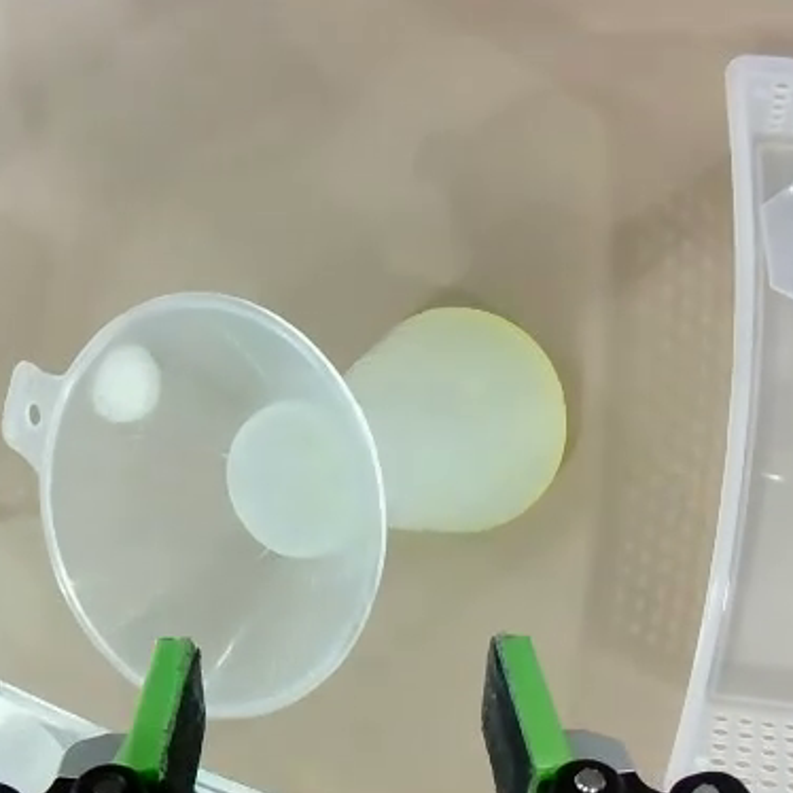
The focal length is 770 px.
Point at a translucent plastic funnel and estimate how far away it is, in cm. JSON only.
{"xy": [200, 448], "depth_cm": 21.8}
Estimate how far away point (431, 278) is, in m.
0.361
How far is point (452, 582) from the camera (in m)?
0.384
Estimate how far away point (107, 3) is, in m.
0.421
